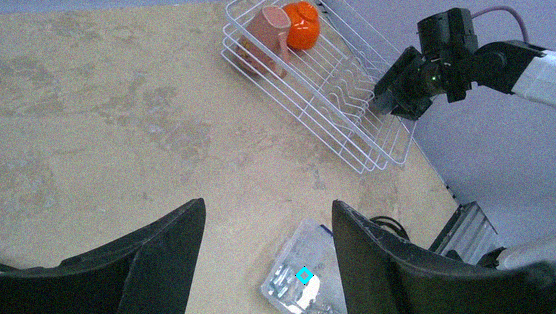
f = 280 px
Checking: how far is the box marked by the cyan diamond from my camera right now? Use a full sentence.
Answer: The box marked by the cyan diamond appears at a camera distance of 44.6 cm.
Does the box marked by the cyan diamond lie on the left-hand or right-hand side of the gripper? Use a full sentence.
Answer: From the hand's current position, the box marked by the cyan diamond is to the right.
